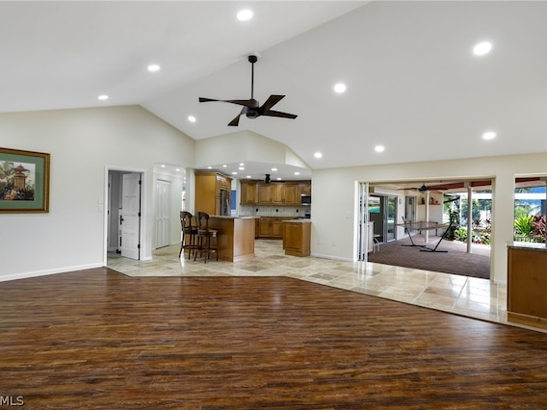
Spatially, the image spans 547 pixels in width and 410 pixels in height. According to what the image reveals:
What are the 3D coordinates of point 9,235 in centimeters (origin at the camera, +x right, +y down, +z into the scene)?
(-431, 49, 429)

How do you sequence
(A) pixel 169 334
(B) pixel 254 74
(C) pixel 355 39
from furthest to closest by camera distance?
(B) pixel 254 74 → (C) pixel 355 39 → (A) pixel 169 334

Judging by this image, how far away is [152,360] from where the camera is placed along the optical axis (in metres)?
2.25

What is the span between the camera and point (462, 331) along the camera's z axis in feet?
9.88

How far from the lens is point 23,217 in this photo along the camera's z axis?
4.44 m

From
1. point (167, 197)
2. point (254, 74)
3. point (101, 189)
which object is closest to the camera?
point (254, 74)

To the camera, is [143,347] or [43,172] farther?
[43,172]

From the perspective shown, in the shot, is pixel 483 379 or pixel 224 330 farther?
pixel 224 330

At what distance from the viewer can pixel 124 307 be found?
340cm

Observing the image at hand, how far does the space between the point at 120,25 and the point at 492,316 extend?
516 cm

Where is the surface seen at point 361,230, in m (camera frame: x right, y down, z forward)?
(2.18, 0.63, 6.88)

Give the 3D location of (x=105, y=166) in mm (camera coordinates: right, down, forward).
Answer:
(-3430, -775, 5439)

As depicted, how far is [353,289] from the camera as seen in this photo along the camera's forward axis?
175 inches

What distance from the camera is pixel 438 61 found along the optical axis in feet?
11.2

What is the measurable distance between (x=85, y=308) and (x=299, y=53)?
4.32 m

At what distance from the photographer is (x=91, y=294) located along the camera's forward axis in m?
3.81

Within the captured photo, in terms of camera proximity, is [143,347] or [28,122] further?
[28,122]

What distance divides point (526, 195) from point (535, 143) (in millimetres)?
5207

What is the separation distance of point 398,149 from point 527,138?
1871 millimetres

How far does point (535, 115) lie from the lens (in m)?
3.99

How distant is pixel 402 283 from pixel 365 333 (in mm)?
2358

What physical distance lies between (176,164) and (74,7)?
16.6 feet

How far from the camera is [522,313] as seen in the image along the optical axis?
10.8 feet
